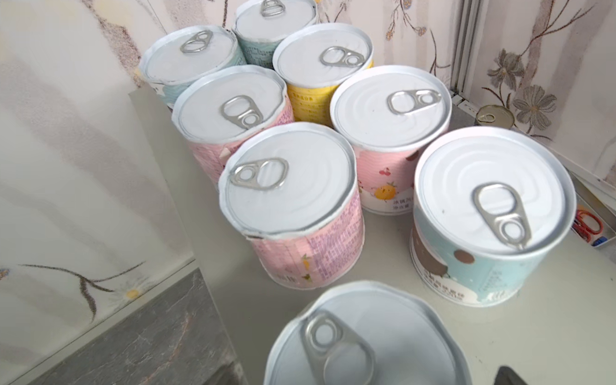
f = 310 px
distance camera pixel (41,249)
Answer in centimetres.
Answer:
Around 52.9 cm
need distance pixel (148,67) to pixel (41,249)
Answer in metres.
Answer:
Around 0.410 m
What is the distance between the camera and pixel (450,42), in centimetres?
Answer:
Around 73.4 cm
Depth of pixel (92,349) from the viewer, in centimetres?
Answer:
Around 60.4 cm
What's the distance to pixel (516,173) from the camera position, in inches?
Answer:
Around 5.4 in
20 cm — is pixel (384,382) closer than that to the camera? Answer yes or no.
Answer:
Yes
